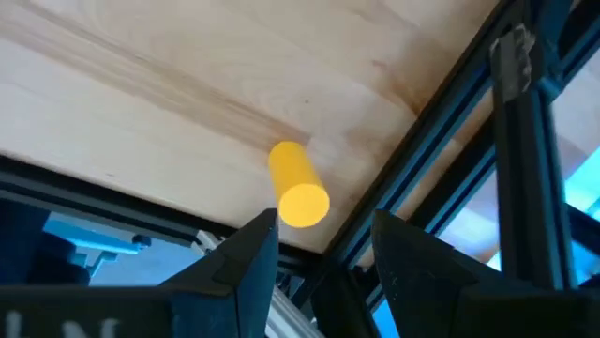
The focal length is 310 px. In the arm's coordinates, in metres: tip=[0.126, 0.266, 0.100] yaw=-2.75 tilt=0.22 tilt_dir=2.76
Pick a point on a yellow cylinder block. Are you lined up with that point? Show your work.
Yellow cylinder block: pixel (297, 184)
Where the gripper would land: (287, 113)
Offset right in the picture ≈ -0.002 m
Offset up in the picture ≈ -0.021 m
Picture right, in the arm's axes = (cos(yaw), sin(yaw)) = (cos(-2.75), sin(-2.75)) = (-0.924, -0.382)
Picture up, in the arm's axes = (-sin(yaw), cos(yaw)) = (0.382, -0.924)
Move = offset right * picture right + offset up * picture up = -0.002 * (-0.924, -0.382) + (-0.021) * (0.382, -0.924) = (-0.006, 0.020) m
Goal = tip + move = (0.126, 0.266) + (-0.006, 0.020) = (0.120, 0.286) m
Distance to move = sqrt((-0.006)^2 + 0.020^2) = 0.021 m
Lined up (within 0.02 m)? 0.021 >= 0.02, so no
